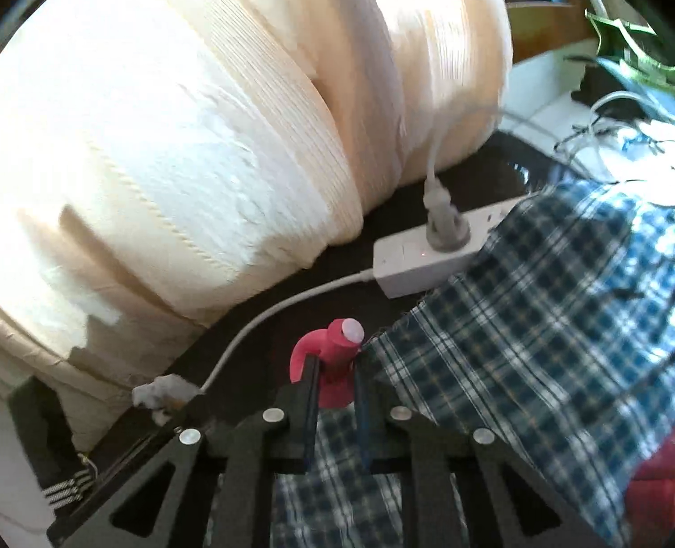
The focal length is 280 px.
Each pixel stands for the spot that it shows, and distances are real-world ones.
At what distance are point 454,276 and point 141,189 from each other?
8.77 inches

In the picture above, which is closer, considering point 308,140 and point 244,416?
point 308,140

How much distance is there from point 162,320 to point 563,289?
40.9 cm

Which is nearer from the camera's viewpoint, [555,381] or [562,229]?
[555,381]

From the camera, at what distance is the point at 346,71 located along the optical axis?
170 mm

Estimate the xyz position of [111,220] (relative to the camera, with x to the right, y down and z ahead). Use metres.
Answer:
(-0.172, -0.044, 0.154)

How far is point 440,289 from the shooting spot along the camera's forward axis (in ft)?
0.614

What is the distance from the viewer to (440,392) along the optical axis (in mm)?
153

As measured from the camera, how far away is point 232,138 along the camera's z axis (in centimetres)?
15.0

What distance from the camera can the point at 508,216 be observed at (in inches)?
6.20

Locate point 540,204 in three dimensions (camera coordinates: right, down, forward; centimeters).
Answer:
(14.2, -5.1, 14.9)

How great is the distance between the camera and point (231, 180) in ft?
0.539

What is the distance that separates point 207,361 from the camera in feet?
1.012

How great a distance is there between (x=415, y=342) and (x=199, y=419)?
0.162 m

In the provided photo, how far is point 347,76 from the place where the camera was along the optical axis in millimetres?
174

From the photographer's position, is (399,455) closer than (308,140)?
Yes

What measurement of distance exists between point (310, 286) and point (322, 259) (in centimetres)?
3.3

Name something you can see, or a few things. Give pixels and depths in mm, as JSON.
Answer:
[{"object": "white power strip", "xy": [412, 268], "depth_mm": 195}, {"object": "grey plug", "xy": [443, 223], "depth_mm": 178}]
